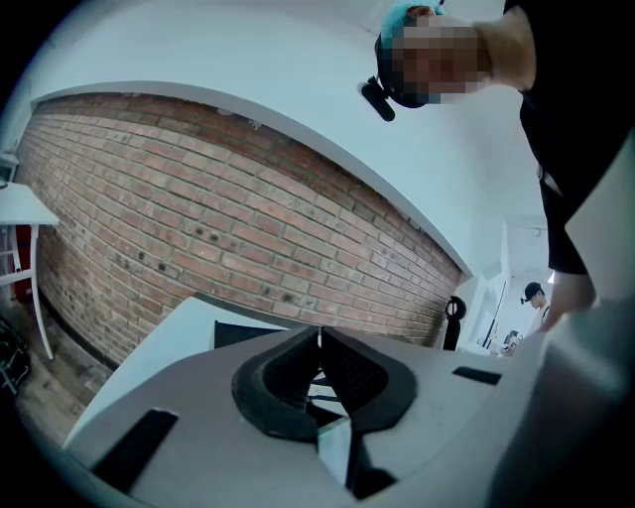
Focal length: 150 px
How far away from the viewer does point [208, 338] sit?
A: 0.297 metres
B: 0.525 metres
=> A
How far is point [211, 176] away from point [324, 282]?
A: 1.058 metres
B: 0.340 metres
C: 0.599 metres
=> C
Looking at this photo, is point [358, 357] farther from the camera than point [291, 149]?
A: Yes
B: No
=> B
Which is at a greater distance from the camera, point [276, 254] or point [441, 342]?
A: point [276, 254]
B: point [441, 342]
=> B
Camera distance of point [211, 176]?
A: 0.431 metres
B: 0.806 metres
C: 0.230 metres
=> A
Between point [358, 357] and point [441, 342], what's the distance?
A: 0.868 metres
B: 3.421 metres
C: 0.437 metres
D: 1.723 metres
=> D
